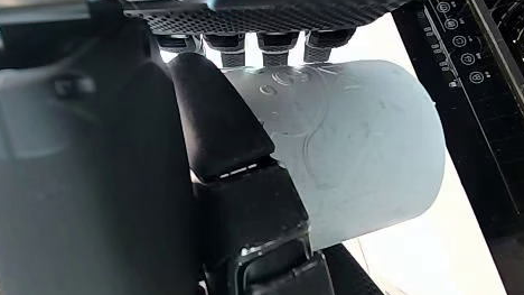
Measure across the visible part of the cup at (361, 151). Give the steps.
True size: about 5.7 cm
Endpoints: (317, 65), (397, 222)
Size in the image = sqrt((397 - 317)^2 + (222 - 65)^2) = 176 px
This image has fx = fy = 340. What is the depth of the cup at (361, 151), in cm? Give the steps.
Depth = focal length * true size / size in the image = 340 * 5.7 / 176 = 11.0 cm
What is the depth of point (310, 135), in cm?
10.2
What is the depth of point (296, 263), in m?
0.066
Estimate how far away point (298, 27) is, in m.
0.083
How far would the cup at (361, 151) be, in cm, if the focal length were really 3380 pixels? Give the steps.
Depth = focal length * true size / size in the image = 3380 * 5.7 / 176 = 109.5 cm
